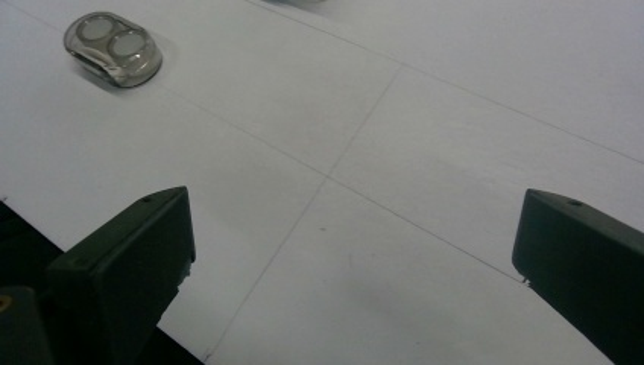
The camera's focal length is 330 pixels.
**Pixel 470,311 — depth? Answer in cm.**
15.3 cm.

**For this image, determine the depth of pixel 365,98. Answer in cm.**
20.4 cm.

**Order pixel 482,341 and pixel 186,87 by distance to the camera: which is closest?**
Pixel 482,341.

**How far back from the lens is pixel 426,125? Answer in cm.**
19.4 cm.

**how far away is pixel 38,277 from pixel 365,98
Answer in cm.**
20.4 cm.

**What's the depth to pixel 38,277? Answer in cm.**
17.0 cm.

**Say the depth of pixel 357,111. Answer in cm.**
20.0 cm.

